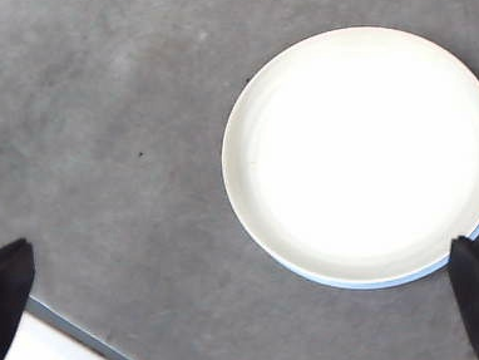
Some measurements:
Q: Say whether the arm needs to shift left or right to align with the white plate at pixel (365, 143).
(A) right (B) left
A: A
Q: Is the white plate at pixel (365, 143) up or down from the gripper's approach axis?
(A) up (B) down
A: B
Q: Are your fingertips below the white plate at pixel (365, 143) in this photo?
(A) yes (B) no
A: A
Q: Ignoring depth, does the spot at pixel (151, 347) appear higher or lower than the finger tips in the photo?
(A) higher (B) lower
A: B
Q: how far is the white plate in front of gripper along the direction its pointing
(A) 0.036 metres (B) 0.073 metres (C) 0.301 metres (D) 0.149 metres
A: C
